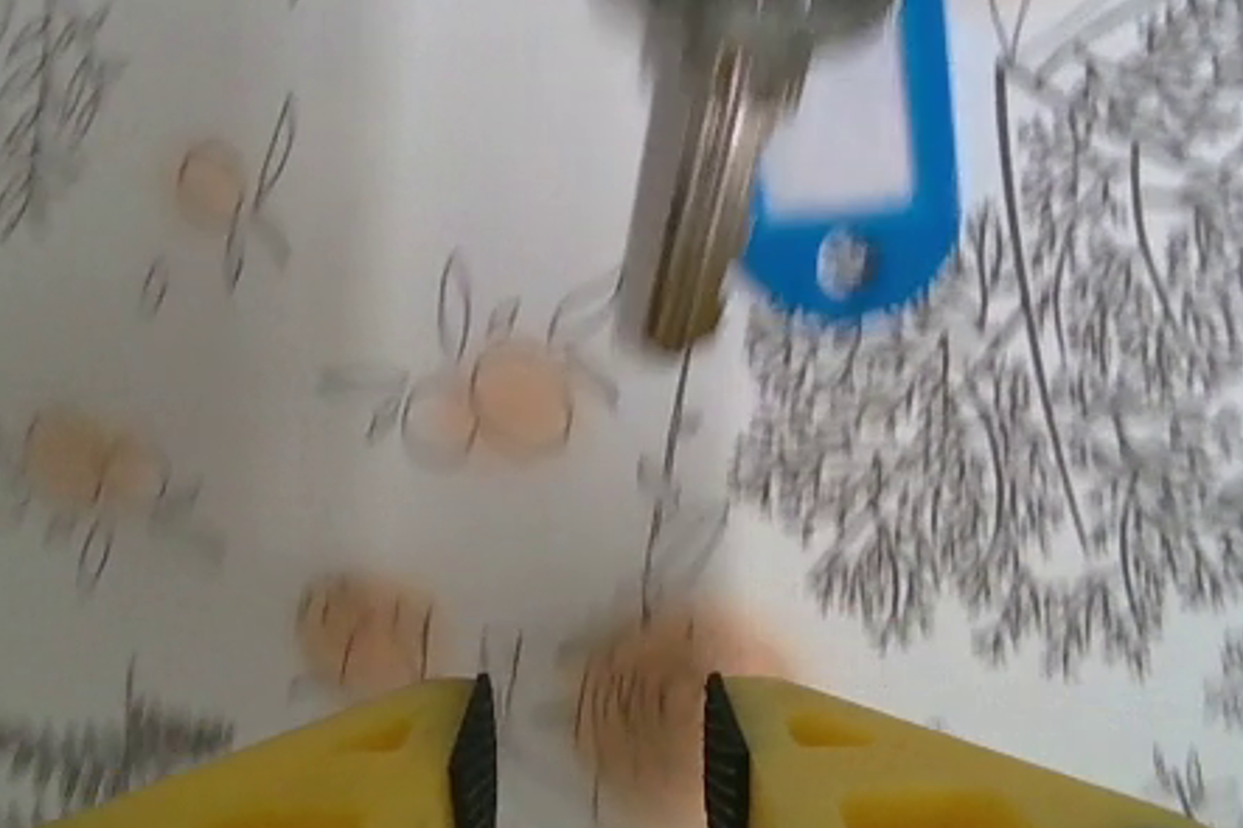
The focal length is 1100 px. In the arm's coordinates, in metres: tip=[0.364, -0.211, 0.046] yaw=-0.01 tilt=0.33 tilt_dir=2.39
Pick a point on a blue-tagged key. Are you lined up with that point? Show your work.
Blue-tagged key: at (761, 74)
Spot straight below the gripper: (664, 570)
Error right in the picture ≈ 0.009 m
Error up in the picture ≈ 0.054 m
Picture right, in the arm's axes = (cos(yaw), sin(yaw)) = (cos(-0.01), sin(-0.01)) = (1.000, -0.010)
Picture up, in the arm's axes = (-sin(yaw), cos(yaw)) = (0.010, 1.000)
Move = error right × picture right + error up × picture up = 0.009 × (1.000, -0.010) + 0.054 × (0.010, 1.000) = (0.010, 0.054) m
New position = tip + move = (0.364, -0.211) + (0.010, 0.054) = (0.374, -0.157) m
Distance to move = √(0.010² + 0.054²) = 0.055 m
Lined up (within 0.02 m)? 0.055 ≥ 0.02, so no
